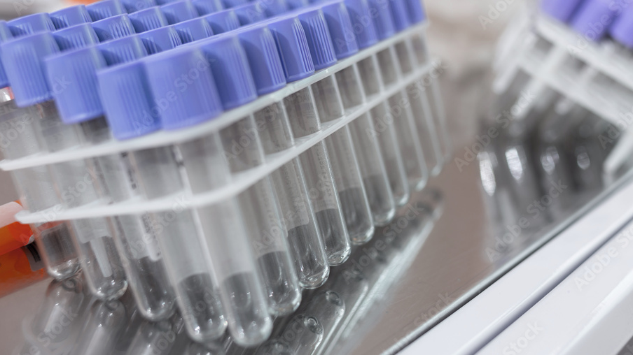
(1) Measure the width of the lavender plastic cap at (183, 87) from the image. (Unit: cm) Leave out the unit.
Solution: 1.5
(2) I'd like the real length of the clear glass test tube at (108, 175), please. (Unit: cm) Leave out the unit.
Solution: 7.9
(3) How long is it, the test tube at (205, 178), in cm? Leave out the unit.
Solution: 8.2
(4) Which one is more distant from the lens: the clear glass test tube at (108, 175) or the lavender plastic cap at (183, 87)?
Solution: clear glass test tube
